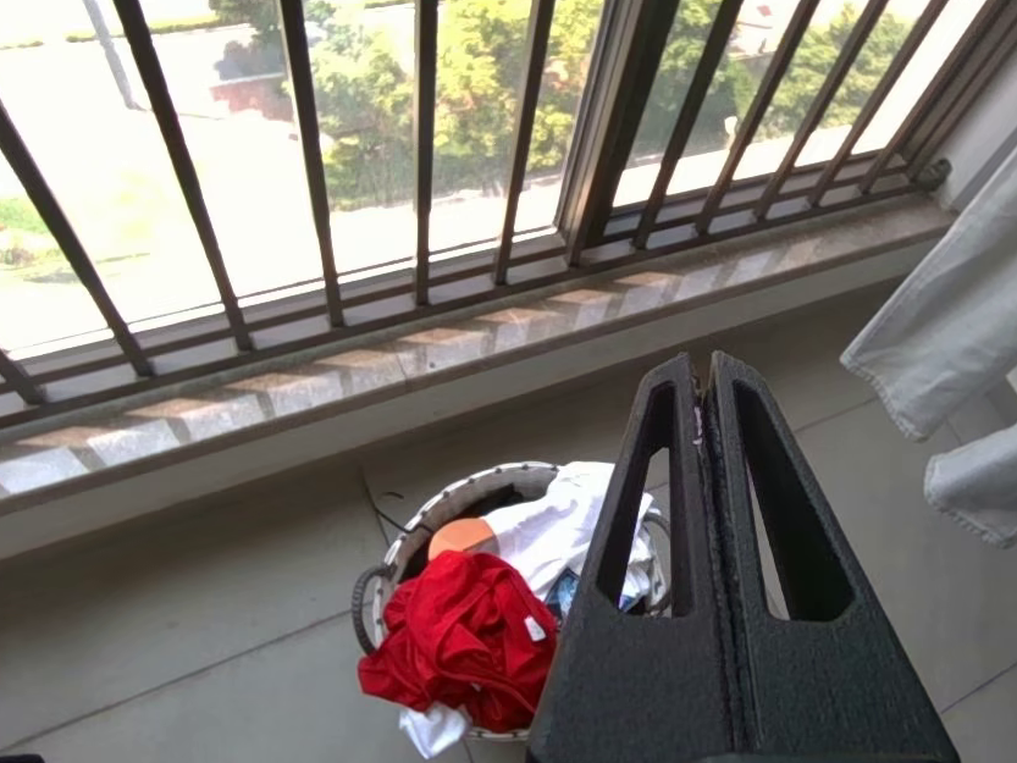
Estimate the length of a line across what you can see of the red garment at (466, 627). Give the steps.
True span ≈ 18.5 cm
Opposite edges: (442, 702), (491, 554)
Span in pixels = √((491 − 442)² + (702 − 554)²) = 156 px
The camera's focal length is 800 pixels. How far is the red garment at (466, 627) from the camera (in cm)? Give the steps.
Depth = focal length × true span ÷ span in pixels = 800 × 18.5 ÷ 156 = 94.9 cm
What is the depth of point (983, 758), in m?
1.498
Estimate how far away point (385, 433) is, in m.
1.335
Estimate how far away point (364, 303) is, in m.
1.191
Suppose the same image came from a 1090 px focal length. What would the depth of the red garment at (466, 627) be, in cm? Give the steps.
Depth = focal length × true span ÷ span in pixels = 1090 × 18.5 ÷ 156 = 129.3 cm
